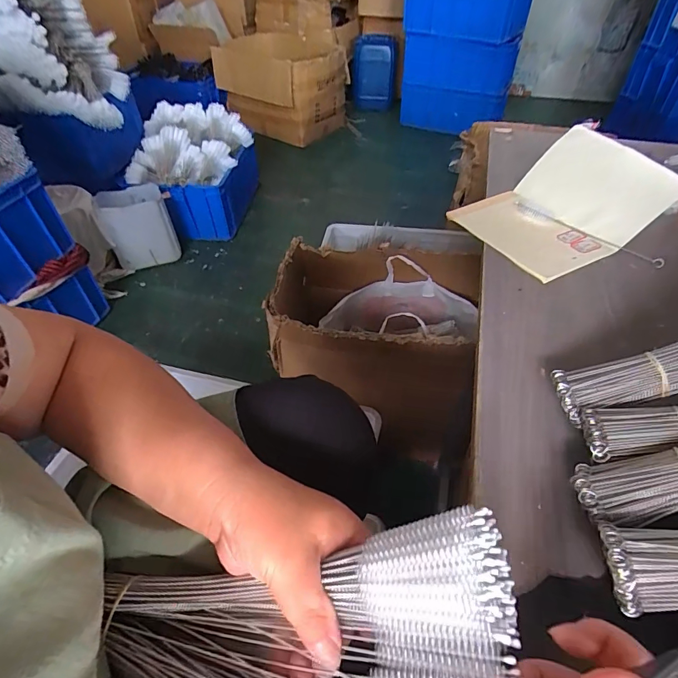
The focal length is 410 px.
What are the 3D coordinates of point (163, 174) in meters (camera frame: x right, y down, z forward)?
(-0.663, -0.620, 1.602)

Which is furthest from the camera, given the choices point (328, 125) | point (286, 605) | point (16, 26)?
point (328, 125)

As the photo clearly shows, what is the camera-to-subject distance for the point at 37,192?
1135mm

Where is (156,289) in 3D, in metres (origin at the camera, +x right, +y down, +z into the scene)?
(-0.683, -0.182, 1.577)

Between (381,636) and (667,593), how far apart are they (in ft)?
0.53

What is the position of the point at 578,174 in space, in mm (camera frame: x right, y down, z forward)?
(346, -236, 595)

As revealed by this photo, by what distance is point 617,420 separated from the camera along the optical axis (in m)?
0.29

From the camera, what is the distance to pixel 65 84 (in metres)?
1.35

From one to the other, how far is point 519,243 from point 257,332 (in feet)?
3.30

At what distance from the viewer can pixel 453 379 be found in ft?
2.50

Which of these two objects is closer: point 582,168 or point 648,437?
point 648,437

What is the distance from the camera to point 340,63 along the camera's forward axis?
2247mm

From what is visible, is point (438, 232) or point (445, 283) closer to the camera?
point (445, 283)

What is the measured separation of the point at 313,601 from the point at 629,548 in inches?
7.32

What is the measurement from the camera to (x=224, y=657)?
0.24 metres

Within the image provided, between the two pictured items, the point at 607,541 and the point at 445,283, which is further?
the point at 445,283

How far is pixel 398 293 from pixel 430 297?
0.250ft

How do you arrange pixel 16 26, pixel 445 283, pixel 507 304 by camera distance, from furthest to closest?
1. pixel 16 26
2. pixel 445 283
3. pixel 507 304

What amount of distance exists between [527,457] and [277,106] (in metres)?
2.34

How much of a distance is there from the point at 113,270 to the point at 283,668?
1.60 m

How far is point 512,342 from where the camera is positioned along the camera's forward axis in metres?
0.41

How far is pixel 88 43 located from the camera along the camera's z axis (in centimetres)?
140.6

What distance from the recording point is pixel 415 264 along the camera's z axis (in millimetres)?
919
